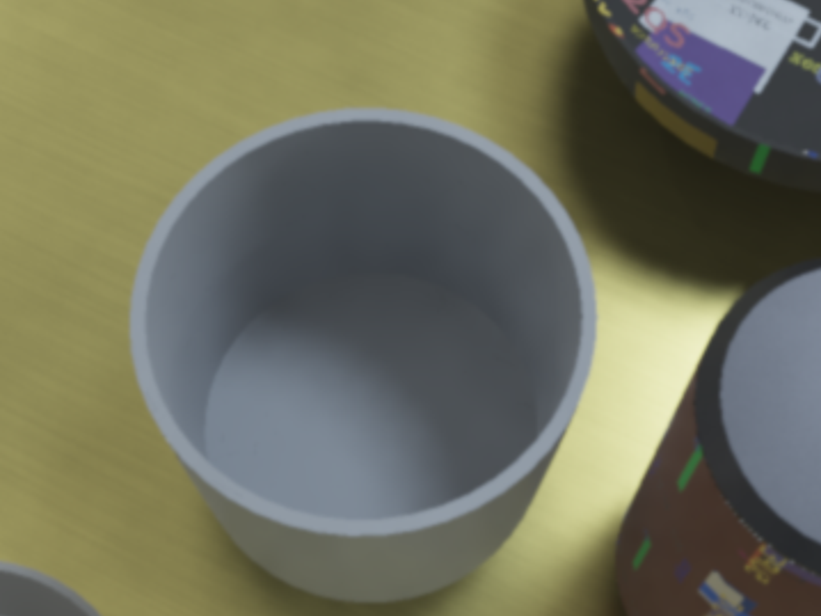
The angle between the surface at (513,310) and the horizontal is 87 deg.
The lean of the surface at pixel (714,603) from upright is 0 deg.
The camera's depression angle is 66 deg.
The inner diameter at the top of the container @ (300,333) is 97 mm.
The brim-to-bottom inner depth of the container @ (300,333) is 74 mm.
